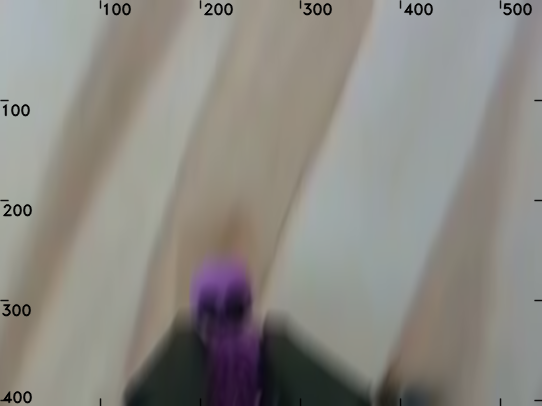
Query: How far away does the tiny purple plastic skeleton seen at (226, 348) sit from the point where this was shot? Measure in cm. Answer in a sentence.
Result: From the viewpoint of this photo, the tiny purple plastic skeleton seen at (226, 348) is 9.9 centimeters away.
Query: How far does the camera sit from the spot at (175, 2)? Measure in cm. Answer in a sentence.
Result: The distance between the lens and the spot at (175, 2) is 20.1 centimeters.
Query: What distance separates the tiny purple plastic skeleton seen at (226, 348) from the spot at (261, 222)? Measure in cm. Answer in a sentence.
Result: The spot at (261, 222) lies at a distance from the tiny purple plastic skeleton seen at (226, 348) of about 9.7 centimeters.
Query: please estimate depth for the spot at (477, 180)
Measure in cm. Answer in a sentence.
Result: From the lens, the spot at (477, 180) is about 19.7 centimeters away.
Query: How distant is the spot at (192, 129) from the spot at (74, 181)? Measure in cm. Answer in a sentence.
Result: A string stretched from the spot at (74, 181) to the spot at (192, 129) would measure 4.5 centimeters.
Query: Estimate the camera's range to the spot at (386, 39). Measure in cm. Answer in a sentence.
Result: The spot at (386, 39) appears at a camera distance of 20.1 centimeters.
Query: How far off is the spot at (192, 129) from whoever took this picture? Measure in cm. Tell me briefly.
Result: The spot at (192, 129) sits 19.6 centimeters from the camera.
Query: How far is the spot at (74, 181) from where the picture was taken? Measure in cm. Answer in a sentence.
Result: In this image, the depth of the spot at (74, 181) is roughly 19.3 centimeters.
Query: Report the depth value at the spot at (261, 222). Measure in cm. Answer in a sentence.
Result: Relative to the camera, the spot at (261, 222) sits at a depth of 19.3 centimeters.
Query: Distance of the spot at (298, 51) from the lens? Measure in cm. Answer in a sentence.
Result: The range from the camera to the spot at (298, 51) is 20.0 centimeters.
